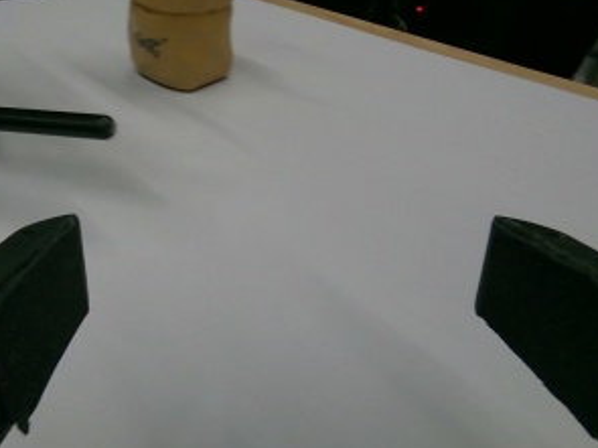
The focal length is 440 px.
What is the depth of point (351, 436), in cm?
14.5
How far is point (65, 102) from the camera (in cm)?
31.9
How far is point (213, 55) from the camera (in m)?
0.330
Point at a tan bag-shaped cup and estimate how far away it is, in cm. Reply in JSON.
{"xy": [179, 9], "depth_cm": 30.0}
